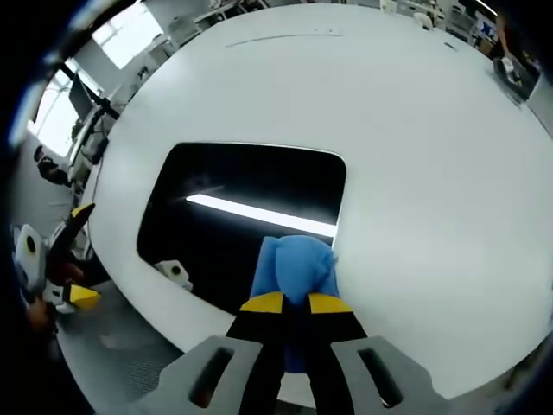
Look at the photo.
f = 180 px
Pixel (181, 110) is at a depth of 242 mm.
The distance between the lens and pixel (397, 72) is 181 mm.
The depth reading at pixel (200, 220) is 162 mm.
